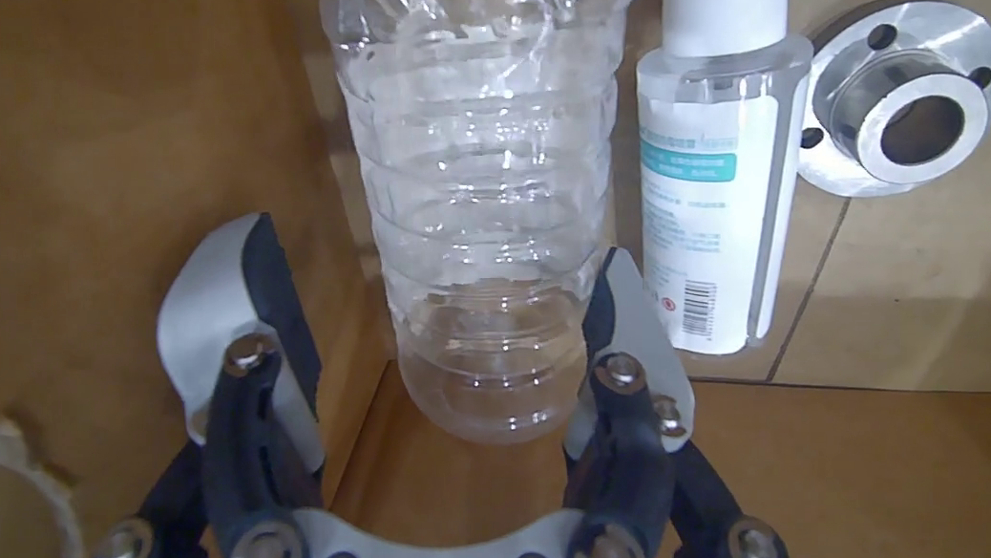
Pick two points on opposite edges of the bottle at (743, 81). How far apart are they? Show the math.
Actual span ≈ 4.0 cm
Edge pixels: (638, 67), (805, 90)
Apparent span = √((805 − 638)² + (90 − 67)²) = 169 px
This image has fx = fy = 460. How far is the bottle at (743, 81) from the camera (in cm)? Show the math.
Depth = focal length × actual span ÷ apparent span = 460 × 4.0 ÷ 169 = 10.9 cm
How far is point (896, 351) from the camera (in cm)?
17.0
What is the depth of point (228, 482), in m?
0.068
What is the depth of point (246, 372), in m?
0.084
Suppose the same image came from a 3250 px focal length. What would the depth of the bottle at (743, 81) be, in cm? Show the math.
Depth = focal length × actual span ÷ apparent span = 3250 × 4.0 ÷ 169 = 76.9 cm
